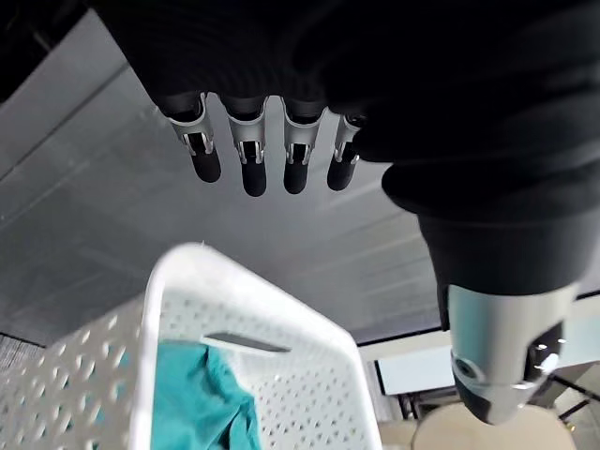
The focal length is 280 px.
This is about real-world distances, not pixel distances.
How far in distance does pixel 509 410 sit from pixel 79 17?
10.17 inches

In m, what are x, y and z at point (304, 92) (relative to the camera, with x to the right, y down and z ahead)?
(-0.001, -0.030, 0.059)

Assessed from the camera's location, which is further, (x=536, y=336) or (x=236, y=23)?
(x=536, y=336)

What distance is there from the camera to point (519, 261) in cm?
6.1

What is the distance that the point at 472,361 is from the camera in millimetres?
93

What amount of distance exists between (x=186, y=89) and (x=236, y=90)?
0.014 m

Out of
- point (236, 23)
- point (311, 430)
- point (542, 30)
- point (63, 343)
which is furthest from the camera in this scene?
point (311, 430)

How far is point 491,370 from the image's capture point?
91 millimetres

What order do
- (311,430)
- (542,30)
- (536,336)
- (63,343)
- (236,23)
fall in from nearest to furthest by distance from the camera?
(542,30) → (236,23) → (536,336) → (63,343) → (311,430)

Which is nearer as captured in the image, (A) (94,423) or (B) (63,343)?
(A) (94,423)

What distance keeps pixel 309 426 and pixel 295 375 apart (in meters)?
0.044

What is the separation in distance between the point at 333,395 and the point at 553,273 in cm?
24.9

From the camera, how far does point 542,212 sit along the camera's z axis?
0.051 m

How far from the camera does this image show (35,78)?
15.1cm

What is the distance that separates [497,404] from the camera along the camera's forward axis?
0.104m

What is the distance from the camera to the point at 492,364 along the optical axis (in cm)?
8.9

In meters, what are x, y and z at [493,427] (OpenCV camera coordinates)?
(0.200, 0.206, 0.302)

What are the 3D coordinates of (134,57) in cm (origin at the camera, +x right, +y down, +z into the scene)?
(-3.8, -3.9, 6.2)

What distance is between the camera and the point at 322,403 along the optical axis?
0.264 m

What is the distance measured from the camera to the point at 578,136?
1.39 inches

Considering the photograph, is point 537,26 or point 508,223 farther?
point 508,223

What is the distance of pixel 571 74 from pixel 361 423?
0.284 metres

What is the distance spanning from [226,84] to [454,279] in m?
0.074
